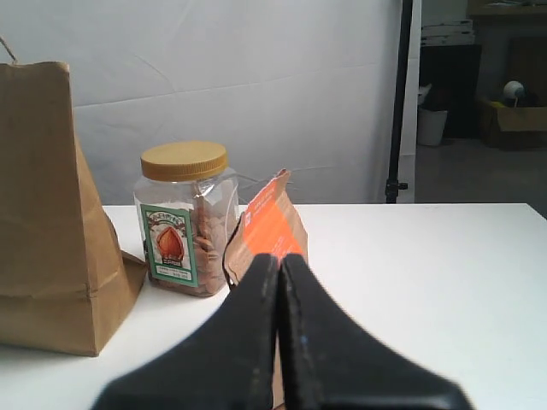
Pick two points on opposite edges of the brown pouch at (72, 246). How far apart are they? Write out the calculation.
True span ≈ 23.0 cm
Opposite edges: (72, 114), (72, 353)
Apparent span = 353 − 114 = 239 px
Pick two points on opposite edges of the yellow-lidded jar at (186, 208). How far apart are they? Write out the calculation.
True span ≈ 17.9 cm
Opposite edges: (186, 142), (186, 293)
Apparent span = 293 − 142 = 151 px
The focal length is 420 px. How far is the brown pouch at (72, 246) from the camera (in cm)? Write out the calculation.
Depth = focal length × true span ÷ apparent span = 420 × 23.0 ÷ 239 = 40.4 cm
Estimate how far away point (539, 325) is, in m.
0.431
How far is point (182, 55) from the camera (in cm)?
89.8
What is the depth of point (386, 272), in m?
0.525
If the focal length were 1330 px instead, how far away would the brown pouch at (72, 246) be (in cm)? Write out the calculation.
Depth = focal length × true span ÷ apparent span = 1330 × 23.0 ÷ 239 = 128.0 cm
